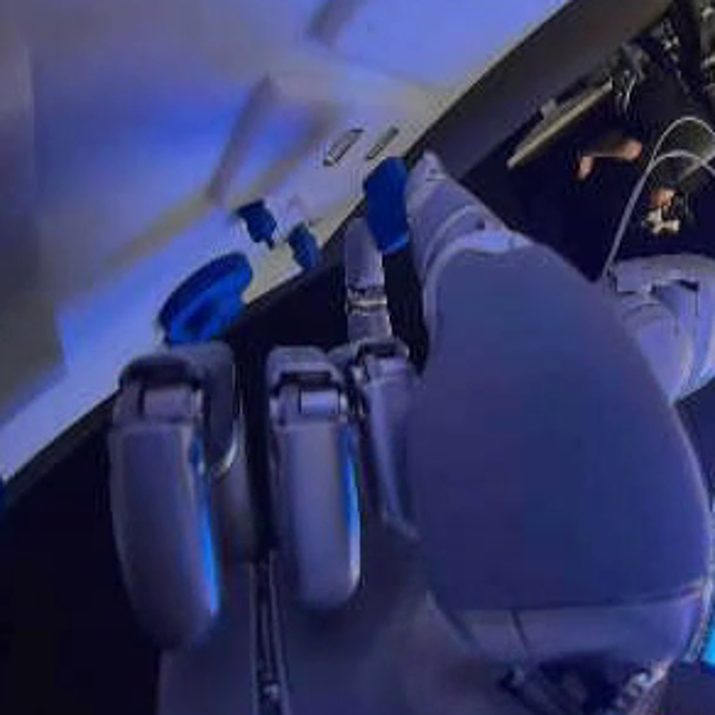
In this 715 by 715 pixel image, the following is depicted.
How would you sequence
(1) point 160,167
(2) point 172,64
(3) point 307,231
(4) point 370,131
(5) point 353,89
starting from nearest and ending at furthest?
(2) point 172,64
(1) point 160,167
(5) point 353,89
(4) point 370,131
(3) point 307,231

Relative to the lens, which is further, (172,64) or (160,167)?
(160,167)

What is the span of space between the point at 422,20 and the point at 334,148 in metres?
0.069

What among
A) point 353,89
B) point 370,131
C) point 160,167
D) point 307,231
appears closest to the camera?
point 160,167

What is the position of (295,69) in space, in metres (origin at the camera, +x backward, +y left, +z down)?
(-0.089, 0.023, -0.070)

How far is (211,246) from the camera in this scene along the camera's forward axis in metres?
0.158

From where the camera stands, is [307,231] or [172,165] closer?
[172,165]

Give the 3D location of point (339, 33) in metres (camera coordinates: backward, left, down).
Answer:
(-0.077, 0.009, -0.073)

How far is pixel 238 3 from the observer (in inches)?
2.29

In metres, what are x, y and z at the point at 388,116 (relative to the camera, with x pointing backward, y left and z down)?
(-0.155, -0.012, -0.101)

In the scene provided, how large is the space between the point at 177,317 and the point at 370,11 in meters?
0.156

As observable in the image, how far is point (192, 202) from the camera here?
0.114 meters

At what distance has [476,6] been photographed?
3.70 inches

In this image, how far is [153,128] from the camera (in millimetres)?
74

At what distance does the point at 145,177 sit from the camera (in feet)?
0.281

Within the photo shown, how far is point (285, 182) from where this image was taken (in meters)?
0.149

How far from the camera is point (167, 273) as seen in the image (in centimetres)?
14.5

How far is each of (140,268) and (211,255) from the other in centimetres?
5.1

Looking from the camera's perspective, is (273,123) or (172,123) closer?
(172,123)

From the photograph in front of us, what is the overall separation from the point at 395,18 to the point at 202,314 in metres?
0.168

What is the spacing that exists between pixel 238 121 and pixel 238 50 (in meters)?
0.026

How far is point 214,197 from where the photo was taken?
121 millimetres
